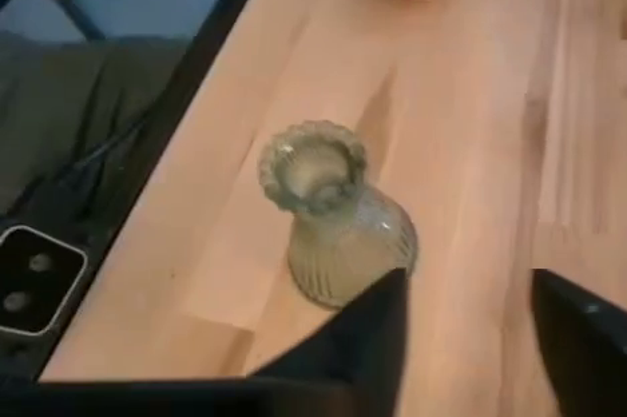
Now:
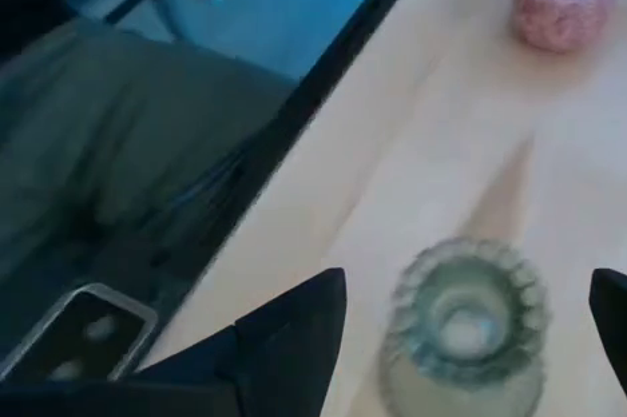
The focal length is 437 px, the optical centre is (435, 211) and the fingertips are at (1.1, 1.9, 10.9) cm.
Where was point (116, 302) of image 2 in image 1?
[53, 240]
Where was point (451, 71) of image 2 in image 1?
[323, 22]
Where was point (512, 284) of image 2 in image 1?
[347, 148]
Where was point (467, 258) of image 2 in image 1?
[311, 136]
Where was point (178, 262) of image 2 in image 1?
[101, 214]
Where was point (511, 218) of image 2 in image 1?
[386, 130]
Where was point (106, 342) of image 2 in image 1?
[50, 276]
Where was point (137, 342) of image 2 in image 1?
[77, 276]
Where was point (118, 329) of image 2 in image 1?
[56, 266]
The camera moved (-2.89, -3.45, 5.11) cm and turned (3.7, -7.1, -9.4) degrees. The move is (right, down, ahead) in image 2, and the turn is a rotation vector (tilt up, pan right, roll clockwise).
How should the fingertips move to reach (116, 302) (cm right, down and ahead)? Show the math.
Same point in image 1: (53, 240)
Lens distortion: small
With the camera's turn undone = (53, 240) rotated by (-3.7, 7.1, 9.4) degrees = (137, 211)
Parallax in y = 211 - 302 = -91 px
Pixels from centre = 211 - 211 = 0 px
Depth = (focal length × move down - pixels from centre × move ahead) / parallax = (437 × (-3.45) - 0 × 5.11) / (-91) = (-1507.65 - 0) / (-91) = -1507.65 / (-91) = 16.6 cm
Right of the camera ≈ -12.3 cm
Down from the camera ≈ 3.5 cm
From the fingertips = (right, down, depth) - fingertips = (-12.3, 3.5, 16.6) - (1.1, 1.9, 10.9) = (-13.4, 1.6, 5.7) cm
Would closing now pinch that exact spot? no
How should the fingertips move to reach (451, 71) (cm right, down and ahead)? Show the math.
Same point in image 1: (323, 22)
Lens distortion: small
With the camera's turn undone = (323, 22) rotated by (-3.7, 7.1, 9.4) degrees = (409, 47)
Parallax in x = 409 - 451 = -42 px
Pixels from centre = 409 - 435 = -26 px
Depth = (focal length × move right - pixels from centre × move ahead) / parallax = (437 × (-2.89) - (-26) × 5.11) / (-42) = (-1262.93 - (-132.86)) / (-42) = -1130.07 / (-42) = 26.9 cm
Right of the camera = (x - centre x) × depth / focal length = (451 - 435) × 26.9 / 437 = 1.0 cm
Down from the camera = (y - centre y) × depth / focal length = (71 - 211) × 26.9 / 437 = -8.6 cm
From the fingertips = (right, down, depth) - fingertips = (1.0, -8.6, 26.9) - (1.1, 1.9, 10.9) = (-0.1, -10.5, 16.0) cm
Would closing now pinch that exact spot? no
